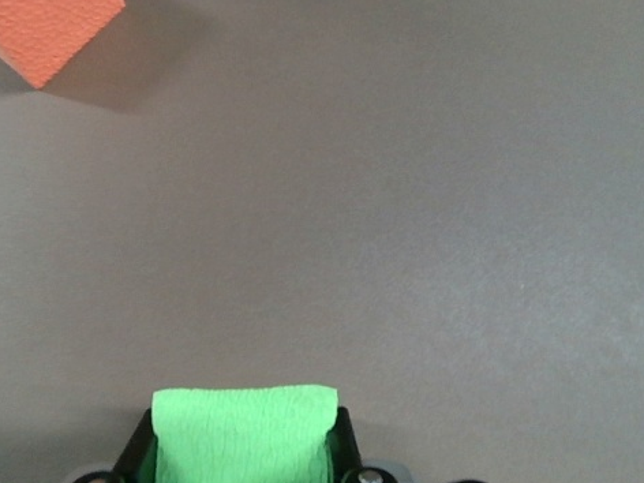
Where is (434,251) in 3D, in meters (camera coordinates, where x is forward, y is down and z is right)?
(0.228, 0.004, 0.047)

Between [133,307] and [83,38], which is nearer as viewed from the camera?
[133,307]

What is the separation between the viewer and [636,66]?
0.258 m

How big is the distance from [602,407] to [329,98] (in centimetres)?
17.1

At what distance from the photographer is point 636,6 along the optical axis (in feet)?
0.875

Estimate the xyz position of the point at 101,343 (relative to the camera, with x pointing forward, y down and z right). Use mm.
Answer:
(208, 41, -90)

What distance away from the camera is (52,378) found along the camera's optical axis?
20.4 cm

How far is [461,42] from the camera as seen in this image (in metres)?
0.256

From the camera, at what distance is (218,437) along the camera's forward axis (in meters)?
0.134

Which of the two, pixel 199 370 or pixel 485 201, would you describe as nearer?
pixel 199 370

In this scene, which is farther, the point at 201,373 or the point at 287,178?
the point at 287,178

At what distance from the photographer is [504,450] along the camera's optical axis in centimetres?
20.8

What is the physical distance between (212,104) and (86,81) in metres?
0.061

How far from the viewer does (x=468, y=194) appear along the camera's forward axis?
0.235 m

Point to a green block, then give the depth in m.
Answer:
(239, 471), 0.131 m

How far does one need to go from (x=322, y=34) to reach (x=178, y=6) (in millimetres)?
72

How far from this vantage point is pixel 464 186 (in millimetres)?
236

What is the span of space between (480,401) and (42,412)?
17.3 centimetres
